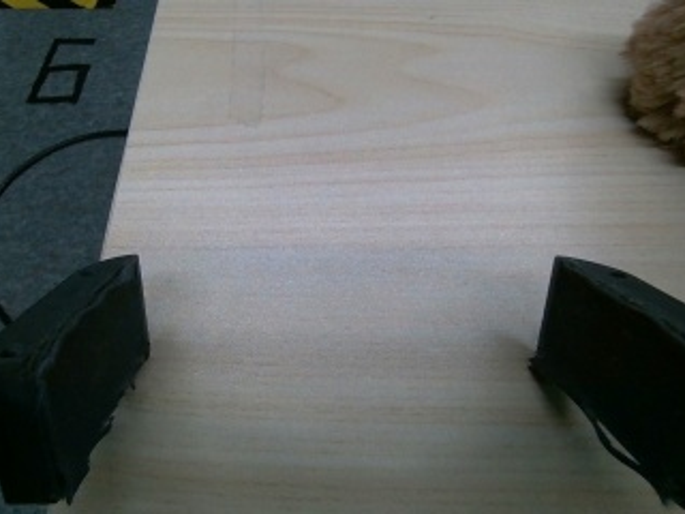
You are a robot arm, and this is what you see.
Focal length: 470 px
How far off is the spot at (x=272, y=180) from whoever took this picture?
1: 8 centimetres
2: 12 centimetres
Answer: 2
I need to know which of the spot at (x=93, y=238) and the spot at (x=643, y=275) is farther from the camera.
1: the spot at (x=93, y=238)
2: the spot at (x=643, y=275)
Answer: 1
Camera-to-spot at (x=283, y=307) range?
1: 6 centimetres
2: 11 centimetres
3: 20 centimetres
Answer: 2
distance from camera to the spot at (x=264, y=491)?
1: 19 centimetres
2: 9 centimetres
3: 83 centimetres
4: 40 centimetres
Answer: 2
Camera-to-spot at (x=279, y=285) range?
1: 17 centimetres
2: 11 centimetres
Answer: 2
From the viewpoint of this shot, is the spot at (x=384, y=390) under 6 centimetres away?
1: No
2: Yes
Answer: 1
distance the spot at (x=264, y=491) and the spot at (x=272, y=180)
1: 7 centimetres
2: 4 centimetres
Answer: 1
